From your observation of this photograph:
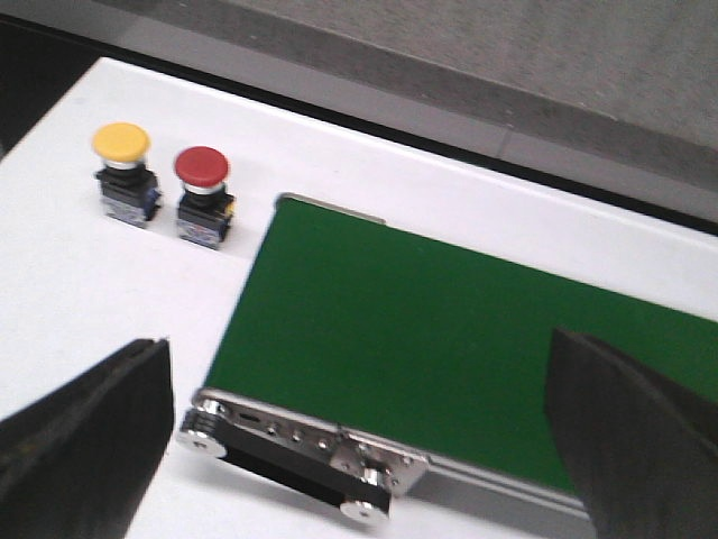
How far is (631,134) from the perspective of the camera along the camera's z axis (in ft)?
1.647

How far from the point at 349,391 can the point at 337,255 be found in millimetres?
97

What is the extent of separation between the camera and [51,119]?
0.496 m

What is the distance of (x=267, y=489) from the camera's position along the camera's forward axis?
0.339 m

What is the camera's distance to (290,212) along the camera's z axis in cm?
38.9

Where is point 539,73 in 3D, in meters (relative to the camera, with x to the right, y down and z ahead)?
(0.166, -0.160, 0.515)

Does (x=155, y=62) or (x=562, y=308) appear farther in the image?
(x=155, y=62)

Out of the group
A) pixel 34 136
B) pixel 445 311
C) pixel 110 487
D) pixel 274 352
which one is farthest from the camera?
pixel 34 136

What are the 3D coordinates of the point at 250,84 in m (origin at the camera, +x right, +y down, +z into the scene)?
(-0.111, -0.164, 0.563)

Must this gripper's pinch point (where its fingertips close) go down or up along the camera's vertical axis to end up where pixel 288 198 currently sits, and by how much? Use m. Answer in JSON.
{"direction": "up", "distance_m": 0.068}

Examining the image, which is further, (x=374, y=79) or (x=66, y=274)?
(x=374, y=79)

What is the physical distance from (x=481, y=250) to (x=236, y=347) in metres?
0.258

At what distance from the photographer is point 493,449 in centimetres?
30.9

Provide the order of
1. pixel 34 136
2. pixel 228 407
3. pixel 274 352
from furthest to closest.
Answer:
pixel 34 136 → pixel 274 352 → pixel 228 407

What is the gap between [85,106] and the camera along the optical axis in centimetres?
51.5

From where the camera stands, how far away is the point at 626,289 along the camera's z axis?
49.7cm

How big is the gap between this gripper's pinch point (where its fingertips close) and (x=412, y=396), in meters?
0.212

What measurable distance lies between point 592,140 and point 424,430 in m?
0.342

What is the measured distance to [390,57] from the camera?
49.7 cm

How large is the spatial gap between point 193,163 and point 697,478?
0.375m

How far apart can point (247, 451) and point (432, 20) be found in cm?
43.1

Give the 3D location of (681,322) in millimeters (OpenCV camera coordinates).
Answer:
(226, 54, 393)

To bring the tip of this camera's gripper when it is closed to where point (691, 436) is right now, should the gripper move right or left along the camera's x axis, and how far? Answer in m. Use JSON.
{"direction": "right", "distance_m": 0.044}

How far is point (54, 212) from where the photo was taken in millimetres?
435

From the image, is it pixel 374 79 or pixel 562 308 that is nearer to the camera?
pixel 562 308

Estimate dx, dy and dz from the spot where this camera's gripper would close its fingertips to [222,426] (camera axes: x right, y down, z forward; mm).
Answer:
(-70, 59, 170)

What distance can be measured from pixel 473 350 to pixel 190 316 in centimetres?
20.2
